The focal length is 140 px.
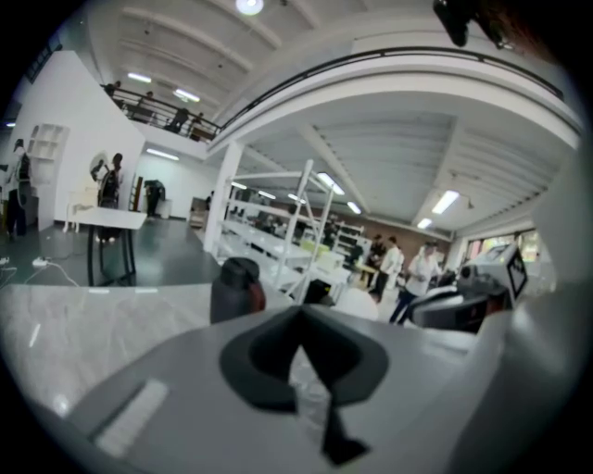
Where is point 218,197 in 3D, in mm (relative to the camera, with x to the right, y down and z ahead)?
(-1559, -784, 2486)

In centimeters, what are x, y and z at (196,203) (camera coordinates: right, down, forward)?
(-403.2, -137.2, 482.6)

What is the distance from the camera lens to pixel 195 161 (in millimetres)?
4219

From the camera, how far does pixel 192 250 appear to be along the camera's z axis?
2485 mm

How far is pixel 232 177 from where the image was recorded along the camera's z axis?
229.3 centimetres

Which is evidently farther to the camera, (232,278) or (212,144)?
(212,144)

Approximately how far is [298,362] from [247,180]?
2400 millimetres

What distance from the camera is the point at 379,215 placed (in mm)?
5446

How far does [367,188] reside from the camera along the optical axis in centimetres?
354.0

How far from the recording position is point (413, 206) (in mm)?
3405

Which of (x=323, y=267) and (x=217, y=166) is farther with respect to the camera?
(x=217, y=166)

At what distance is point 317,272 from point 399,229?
16.567ft

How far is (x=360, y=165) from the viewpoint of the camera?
2.521 metres

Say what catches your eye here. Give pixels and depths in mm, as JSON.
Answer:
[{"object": "jug", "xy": [235, 289], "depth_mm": 285}]

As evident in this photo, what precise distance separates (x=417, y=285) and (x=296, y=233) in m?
6.432

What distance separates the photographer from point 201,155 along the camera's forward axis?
3.625 m

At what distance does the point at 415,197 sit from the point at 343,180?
6.363 feet

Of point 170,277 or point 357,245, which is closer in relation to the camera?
point 170,277
